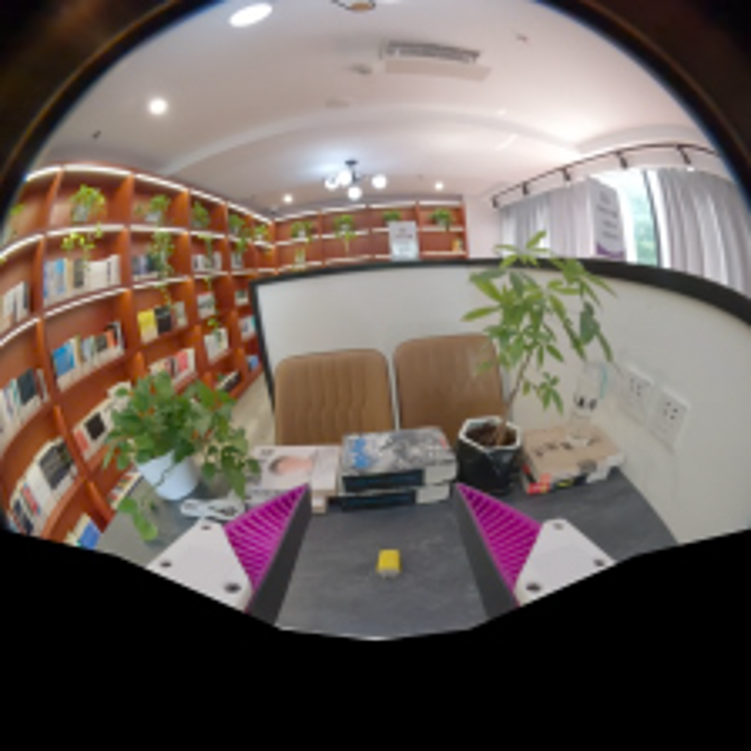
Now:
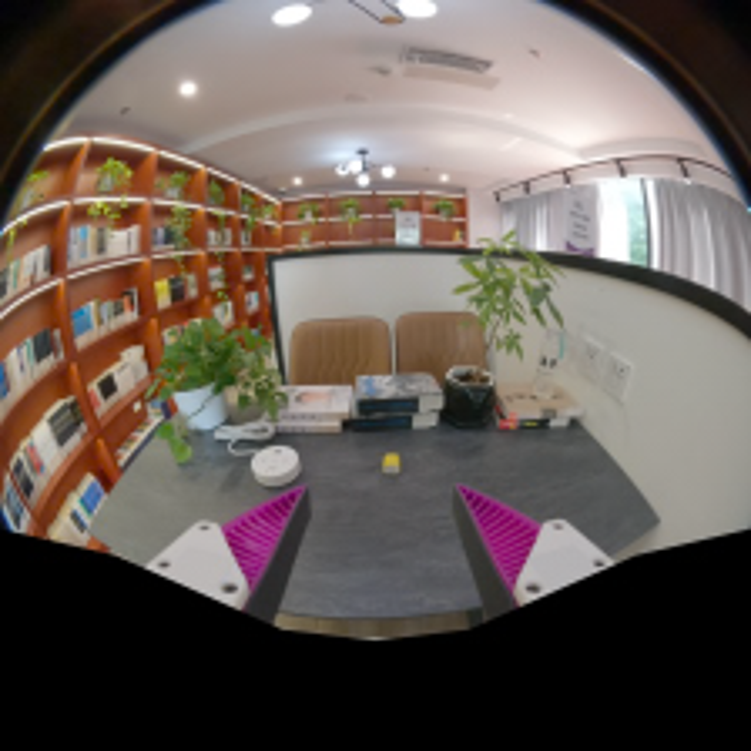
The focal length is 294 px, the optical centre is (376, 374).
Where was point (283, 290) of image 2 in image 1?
[269, 319]
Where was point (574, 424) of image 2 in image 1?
[615, 474]
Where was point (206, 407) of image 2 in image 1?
[167, 478]
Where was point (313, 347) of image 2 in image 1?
[300, 387]
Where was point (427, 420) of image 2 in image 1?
[436, 493]
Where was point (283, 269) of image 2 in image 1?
[268, 296]
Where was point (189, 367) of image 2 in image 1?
[137, 438]
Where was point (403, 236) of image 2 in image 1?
[401, 250]
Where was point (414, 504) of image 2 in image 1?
[418, 619]
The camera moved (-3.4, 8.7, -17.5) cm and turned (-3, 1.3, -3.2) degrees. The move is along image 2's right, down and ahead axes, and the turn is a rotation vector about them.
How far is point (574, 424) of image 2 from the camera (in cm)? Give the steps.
Same point in image 1: (615, 474)
Lens distortion: too large to triangulate
Depth by eye ≈ 65.3 cm
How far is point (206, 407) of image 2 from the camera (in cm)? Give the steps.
Same point in image 1: (167, 478)
Lens distortion: too large to triangulate
Depth by eye ≈ 66.6 cm
